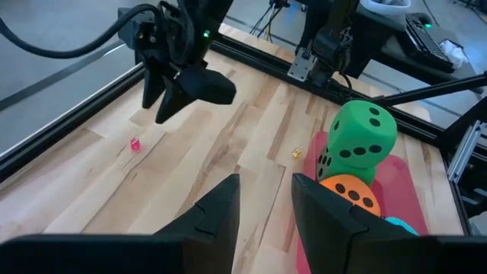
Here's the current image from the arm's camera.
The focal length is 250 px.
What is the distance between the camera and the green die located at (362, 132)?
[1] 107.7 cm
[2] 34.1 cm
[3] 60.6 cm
[2]
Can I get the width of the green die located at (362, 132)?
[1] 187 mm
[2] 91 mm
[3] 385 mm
[2]
